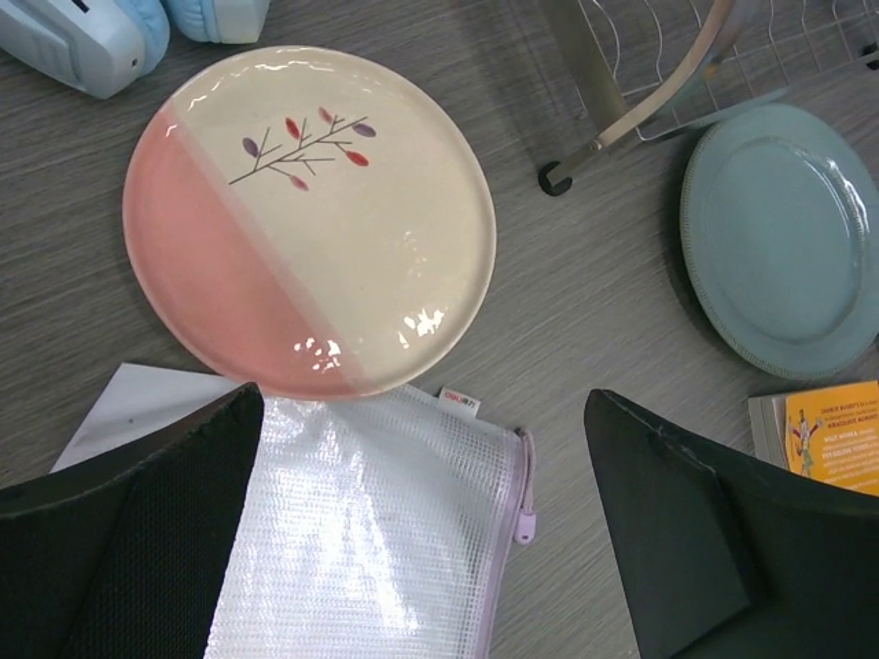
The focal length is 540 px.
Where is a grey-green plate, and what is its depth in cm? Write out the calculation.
Position in the image: (779, 205)
Opposite edges: (780, 105), (780, 375)
Size in pixels = 375 − 105 = 270 px
Real size ≈ 21.8 cm
Depth = focal length × real size ÷ size in pixels = 540 × 21.8 ÷ 270 = 43.6 cm
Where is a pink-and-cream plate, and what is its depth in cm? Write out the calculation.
Position in the image: (309, 212)
Opposite edges: (133, 155), (486, 291)
Size in pixels = √((486 − 133)² + (291 − 155)²) = 378 px
Real size ≈ 21.3 cm
Depth = focal length × real size ÷ size in pixels = 540 × 21.3 ÷ 378 = 30.4 cm
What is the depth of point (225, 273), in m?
0.300
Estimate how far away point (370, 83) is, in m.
0.338
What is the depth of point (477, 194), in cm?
35.0
